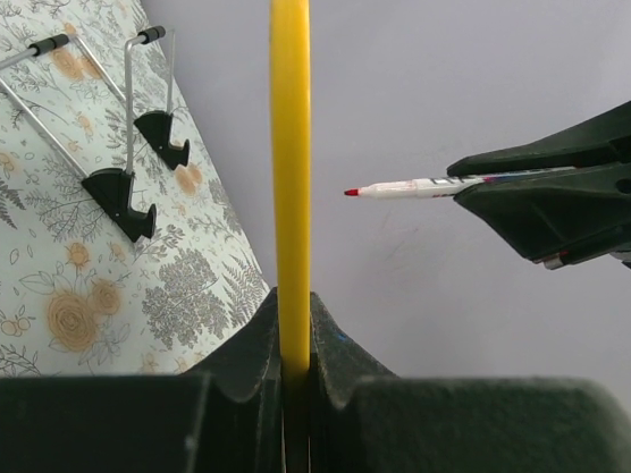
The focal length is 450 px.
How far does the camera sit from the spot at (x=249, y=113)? roughly 26.8 in
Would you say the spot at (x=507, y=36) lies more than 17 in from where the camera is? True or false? true
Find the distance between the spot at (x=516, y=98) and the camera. roughly 24.1 in
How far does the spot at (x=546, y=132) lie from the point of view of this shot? roughly 24.1 in
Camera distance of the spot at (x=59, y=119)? roughly 14.9 in
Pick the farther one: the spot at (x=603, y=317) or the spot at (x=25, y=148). the spot at (x=603, y=317)
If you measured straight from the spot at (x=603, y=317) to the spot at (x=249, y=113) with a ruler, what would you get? roughly 23.3 in
